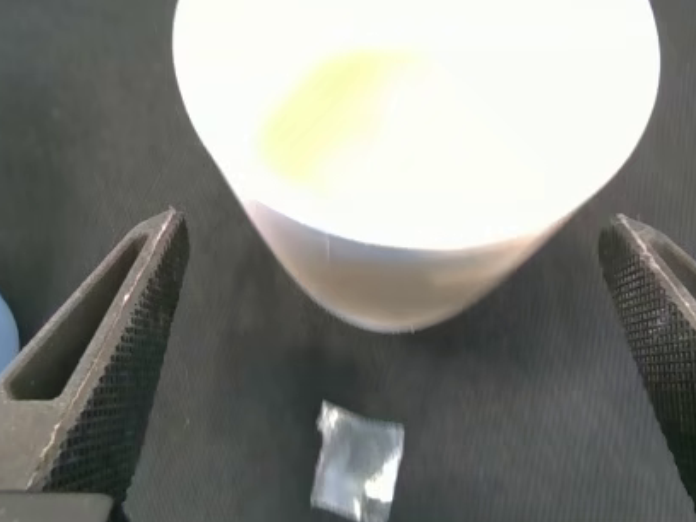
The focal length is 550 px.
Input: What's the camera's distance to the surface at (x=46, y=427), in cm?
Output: About 7.2cm.
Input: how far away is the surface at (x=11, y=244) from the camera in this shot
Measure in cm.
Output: I'd say 17.7cm.
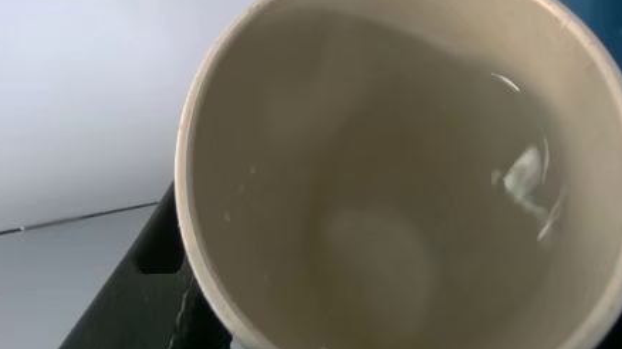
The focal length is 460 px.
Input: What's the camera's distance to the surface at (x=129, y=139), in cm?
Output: About 39.3cm.
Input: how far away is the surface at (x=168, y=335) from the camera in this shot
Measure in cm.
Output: I'd say 7.1cm.
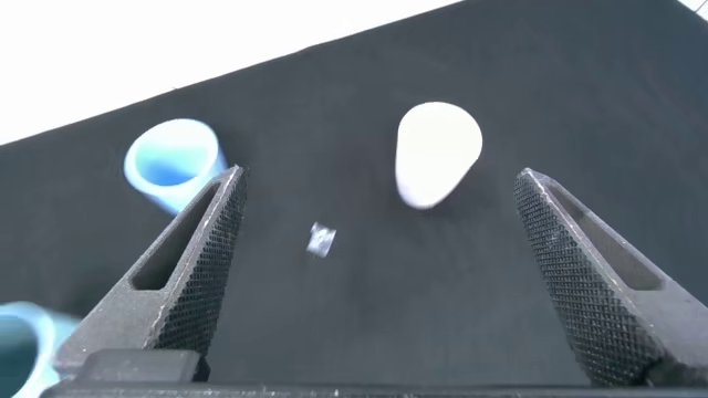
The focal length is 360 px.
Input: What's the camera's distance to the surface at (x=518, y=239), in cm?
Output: About 38.6cm.
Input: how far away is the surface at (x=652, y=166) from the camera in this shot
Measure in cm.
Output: I'd say 43.1cm.
